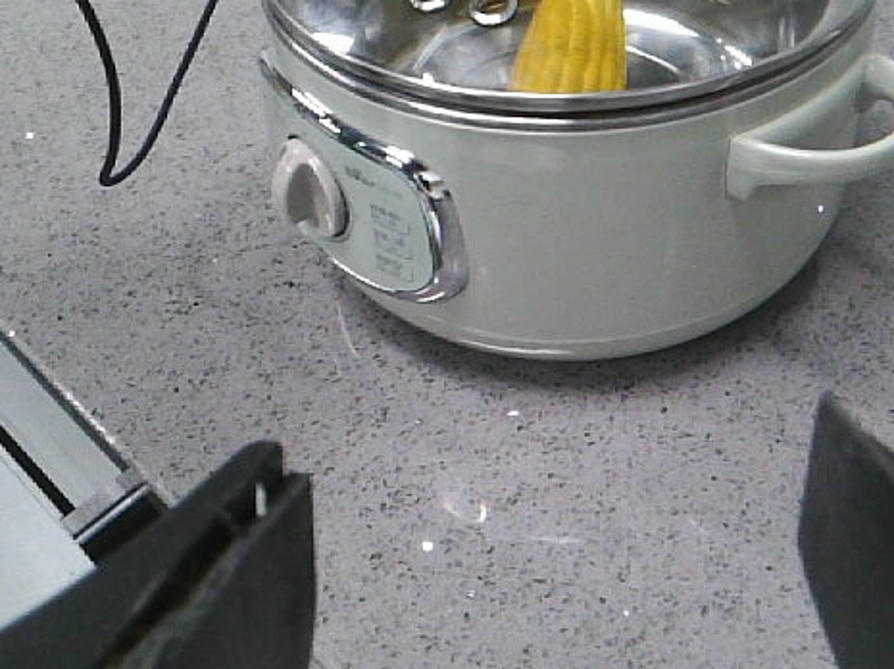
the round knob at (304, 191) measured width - 36 mm
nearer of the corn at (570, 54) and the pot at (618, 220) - The pot
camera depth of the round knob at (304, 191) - 351 mm
